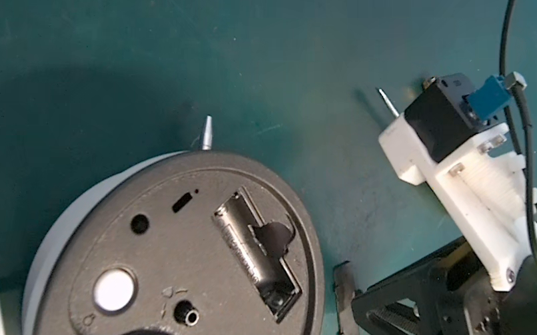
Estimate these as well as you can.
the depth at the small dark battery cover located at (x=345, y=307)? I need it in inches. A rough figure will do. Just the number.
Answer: 11
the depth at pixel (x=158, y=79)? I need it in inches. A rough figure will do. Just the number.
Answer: 8
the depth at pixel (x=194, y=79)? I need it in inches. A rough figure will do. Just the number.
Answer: 8
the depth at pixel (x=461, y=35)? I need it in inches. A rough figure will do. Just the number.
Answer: 14
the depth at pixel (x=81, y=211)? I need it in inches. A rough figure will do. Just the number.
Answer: 6
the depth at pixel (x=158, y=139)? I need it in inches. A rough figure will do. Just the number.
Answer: 8
